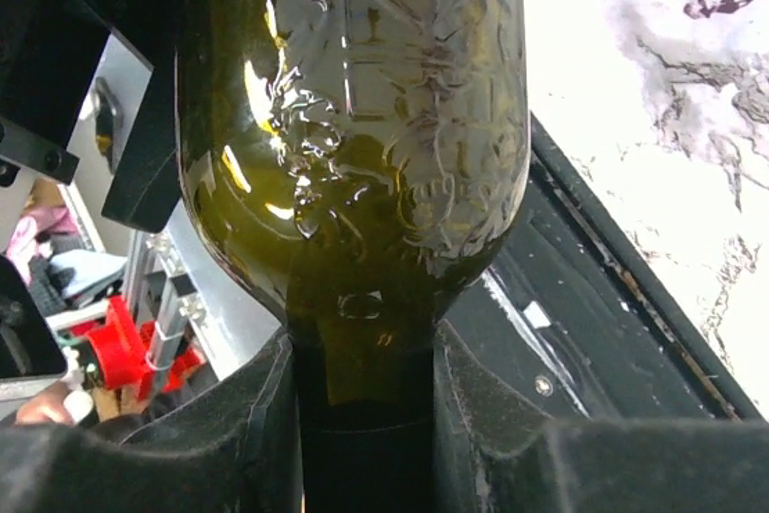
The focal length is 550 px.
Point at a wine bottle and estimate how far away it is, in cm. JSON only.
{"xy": [355, 132], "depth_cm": 9.7}
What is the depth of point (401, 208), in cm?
10.0
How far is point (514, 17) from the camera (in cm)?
10.8
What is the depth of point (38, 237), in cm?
184.9
